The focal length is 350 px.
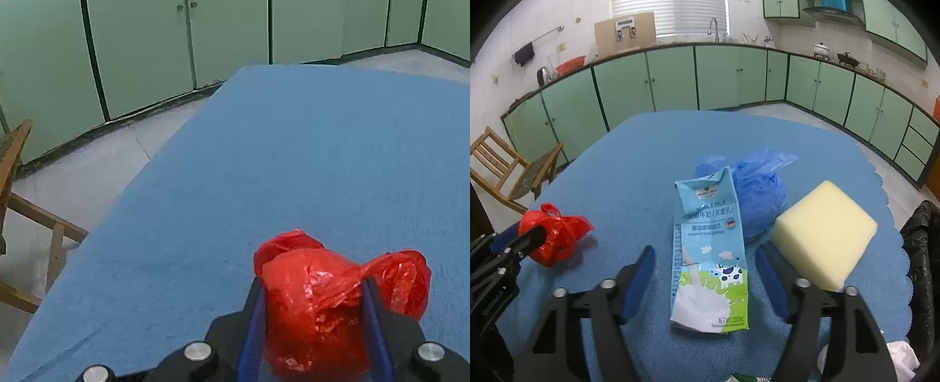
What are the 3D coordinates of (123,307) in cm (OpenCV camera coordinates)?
(-6.6, 6.3, 18.0)

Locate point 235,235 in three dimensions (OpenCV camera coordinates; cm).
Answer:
(0.0, 2.7, 21.3)

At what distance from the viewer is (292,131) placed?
0.999ft

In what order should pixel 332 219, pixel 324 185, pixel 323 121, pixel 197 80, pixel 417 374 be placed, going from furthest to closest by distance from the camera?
pixel 197 80 > pixel 323 121 > pixel 324 185 > pixel 332 219 > pixel 417 374

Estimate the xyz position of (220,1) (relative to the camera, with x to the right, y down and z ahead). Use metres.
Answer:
(-0.110, -0.853, 1.398)

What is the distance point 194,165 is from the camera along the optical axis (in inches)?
11.00

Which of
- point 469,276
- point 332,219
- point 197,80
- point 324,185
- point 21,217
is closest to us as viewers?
point 469,276

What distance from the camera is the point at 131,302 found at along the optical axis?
0.18 metres

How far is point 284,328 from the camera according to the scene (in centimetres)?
10.2

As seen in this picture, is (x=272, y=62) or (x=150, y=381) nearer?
(x=150, y=381)

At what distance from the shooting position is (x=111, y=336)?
6.52 inches

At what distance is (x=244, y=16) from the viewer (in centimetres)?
149.4

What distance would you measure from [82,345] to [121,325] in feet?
0.09

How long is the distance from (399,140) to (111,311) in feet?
0.86

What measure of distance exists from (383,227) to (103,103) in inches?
56.35

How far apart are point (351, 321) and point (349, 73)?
1.260 ft

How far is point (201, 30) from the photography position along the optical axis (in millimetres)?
1440

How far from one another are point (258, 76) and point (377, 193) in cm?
25.7

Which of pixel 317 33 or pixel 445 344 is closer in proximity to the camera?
pixel 445 344

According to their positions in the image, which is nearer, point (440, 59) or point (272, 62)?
point (272, 62)

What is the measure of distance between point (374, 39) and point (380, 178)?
211.6 cm

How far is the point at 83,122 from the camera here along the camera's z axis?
1.38m

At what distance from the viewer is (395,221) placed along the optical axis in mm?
202
